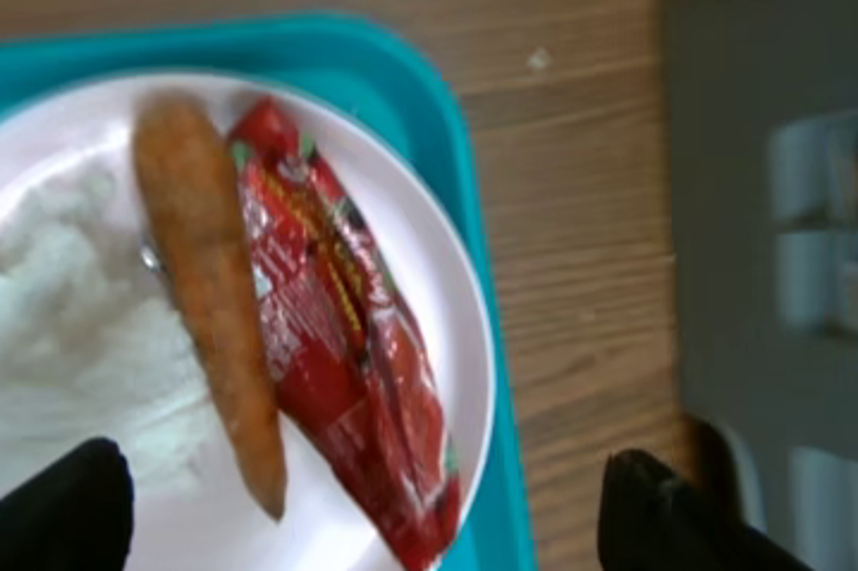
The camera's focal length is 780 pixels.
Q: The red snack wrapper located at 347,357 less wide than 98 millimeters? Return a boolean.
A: true
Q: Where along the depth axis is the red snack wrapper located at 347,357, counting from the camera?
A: 22.6 centimeters
